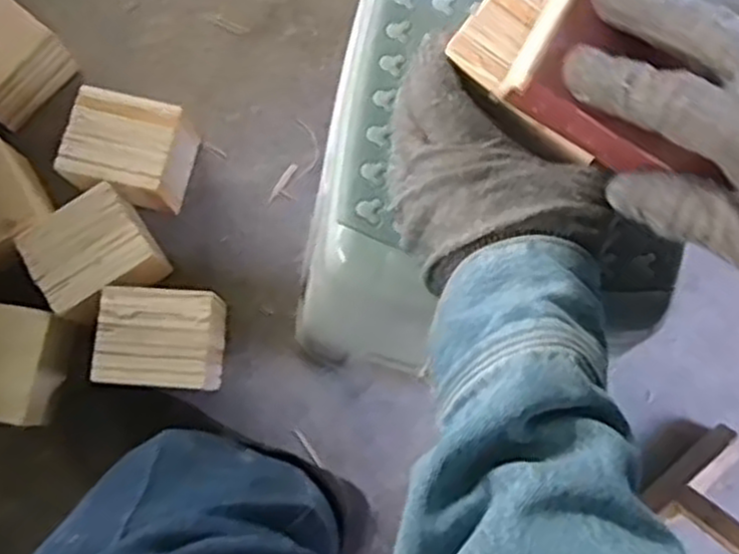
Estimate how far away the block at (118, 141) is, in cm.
74.9
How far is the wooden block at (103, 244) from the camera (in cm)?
72.1
